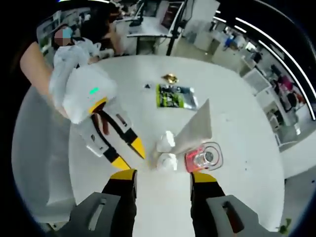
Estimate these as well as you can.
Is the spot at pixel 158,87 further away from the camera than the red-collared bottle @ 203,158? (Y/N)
Y
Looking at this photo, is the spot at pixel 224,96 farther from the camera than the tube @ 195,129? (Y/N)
Y
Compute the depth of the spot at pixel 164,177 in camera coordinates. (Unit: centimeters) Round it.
The camera is 24 cm from the spot at pixel 164,177.
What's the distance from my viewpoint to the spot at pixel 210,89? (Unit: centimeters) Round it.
Depth: 47 cm.
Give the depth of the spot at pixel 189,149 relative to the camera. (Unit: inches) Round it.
That's 6 in.
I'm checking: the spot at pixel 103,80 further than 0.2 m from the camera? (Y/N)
N
